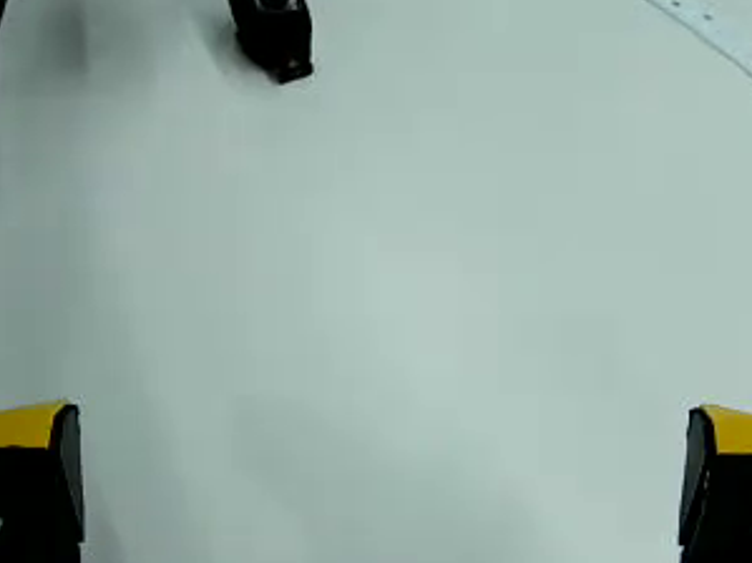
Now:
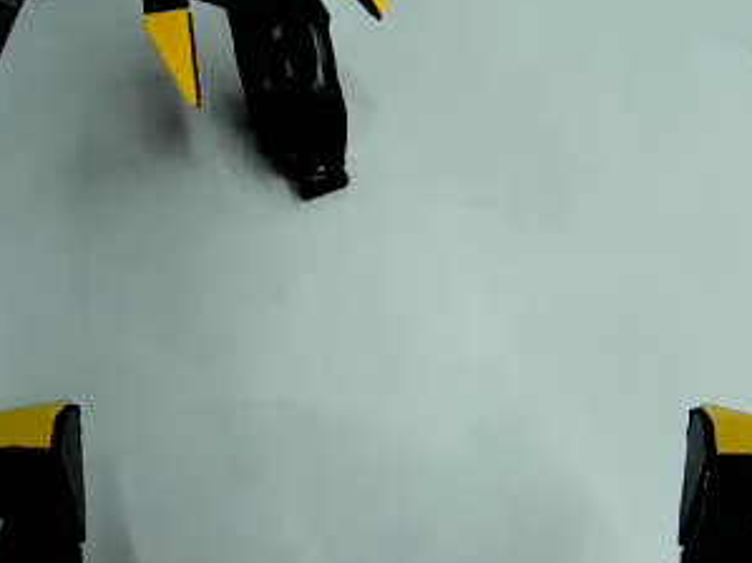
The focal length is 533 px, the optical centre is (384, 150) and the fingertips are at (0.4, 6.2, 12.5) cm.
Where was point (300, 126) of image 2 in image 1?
[280, 32]
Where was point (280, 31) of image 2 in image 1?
out of view
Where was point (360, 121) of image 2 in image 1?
[321, 38]
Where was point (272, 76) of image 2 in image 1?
out of view
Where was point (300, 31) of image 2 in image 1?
out of view
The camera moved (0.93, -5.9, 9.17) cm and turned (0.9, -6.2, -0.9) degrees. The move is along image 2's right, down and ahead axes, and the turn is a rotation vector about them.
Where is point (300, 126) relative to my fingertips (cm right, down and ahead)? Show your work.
In image 1: (280, 32)
Lens distortion: small
Corrected for the turn = (280, 32) rotated by (-0.9, 6.2, 0.9) degrees = (341, 41)
Disparity in y = 41 - 126 = -85 px
Pixels from centre = 41 - 150 = -109 px
Depth = (focal length * move down - pixels from centre * move ahead) / disparity = (533 * (-5.9) - (-109) * 9.17) / (-85) = (-3144.7 - (-999.53)) / (-85) = -2145.17 / (-85) = 25.2 cm
Right of the camera = (x - centre x) * depth / focal length = (300 - 384) * 25.2 / 533 = -4.0 cm
Down from the camera = (y - centre y) * depth / focal length = (126 - 150) * 25.2 / 533 = -1.1 cm
From the fingertips = (right, down, depth) - fingertips = (-4.0, -1.1, 25.2) - (0.4, 6.2, 12.5) = (-4.4, -7.3, 12.7) cm
If I closed now, would that point be between the fingertips? no
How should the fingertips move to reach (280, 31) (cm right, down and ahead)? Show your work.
In image 1: out of view, so can't triangulate
Depth by eye ~ 22.6 cm
Right of the camera ~ -4.5 cm
Down from the camera ~ -5.2 cm
From the fingertips = (right, down, depth) - fingertips = (-4.5, -5.2, 22.6) - (0.4, 6.2, 12.5) = (-4.9, -11.4, 10.1) cm
If I closed now, would that point be between the fingertips? no
